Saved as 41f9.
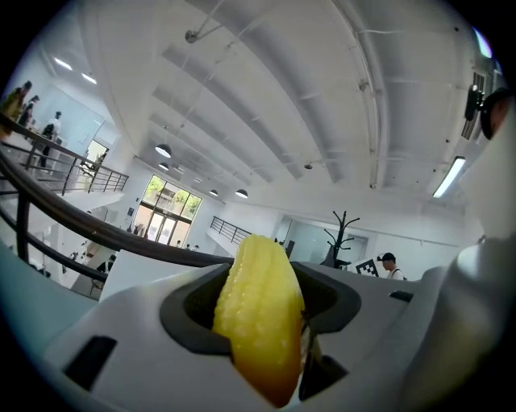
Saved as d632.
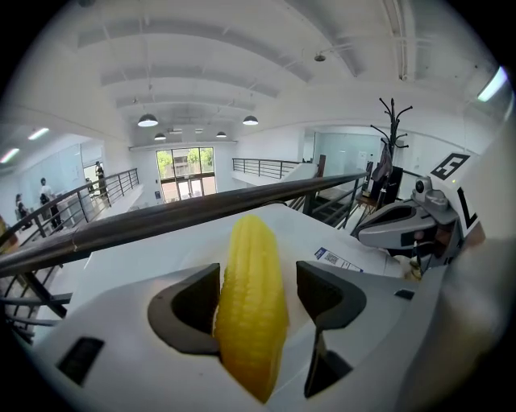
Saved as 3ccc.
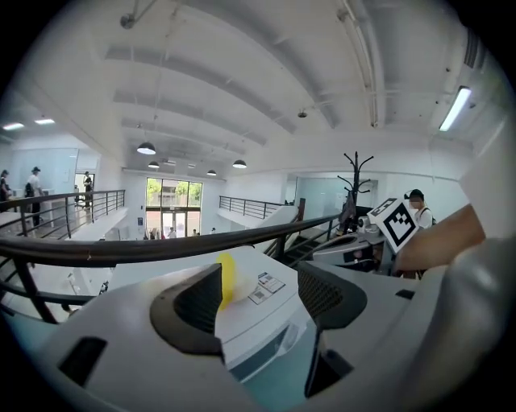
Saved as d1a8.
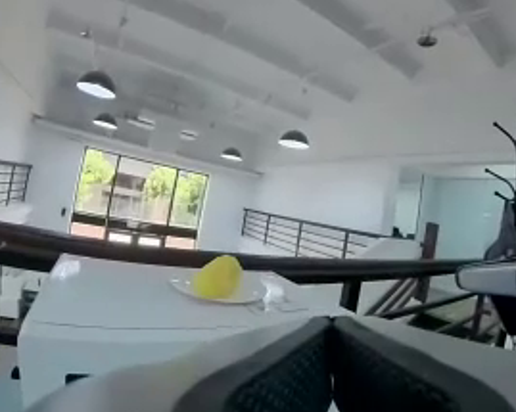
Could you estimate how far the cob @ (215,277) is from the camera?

It's roughly 1.4 feet from the lens.

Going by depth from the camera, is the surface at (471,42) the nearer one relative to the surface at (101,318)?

no

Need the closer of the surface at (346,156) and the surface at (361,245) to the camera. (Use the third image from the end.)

The surface at (361,245), by the look of it.

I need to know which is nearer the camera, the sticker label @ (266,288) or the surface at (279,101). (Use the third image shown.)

The sticker label @ (266,288) is closer to the camera.

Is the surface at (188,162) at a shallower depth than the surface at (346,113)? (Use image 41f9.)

no

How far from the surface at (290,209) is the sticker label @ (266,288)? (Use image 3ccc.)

About 12.1 feet apart.

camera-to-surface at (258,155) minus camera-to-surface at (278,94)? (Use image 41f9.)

7.7 feet farther.

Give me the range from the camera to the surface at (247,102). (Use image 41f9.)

Its depth is about 7.6 feet.

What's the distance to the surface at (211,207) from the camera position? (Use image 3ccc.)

Somewhere near 22.6 feet.

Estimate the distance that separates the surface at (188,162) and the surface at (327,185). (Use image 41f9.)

21.2 feet

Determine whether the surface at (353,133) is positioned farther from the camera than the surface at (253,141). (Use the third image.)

no

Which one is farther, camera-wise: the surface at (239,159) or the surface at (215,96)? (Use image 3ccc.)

The surface at (239,159).

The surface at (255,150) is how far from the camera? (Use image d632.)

It's about 18.4 feet away.

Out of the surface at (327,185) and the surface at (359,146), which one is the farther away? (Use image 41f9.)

The surface at (327,185), by depth.

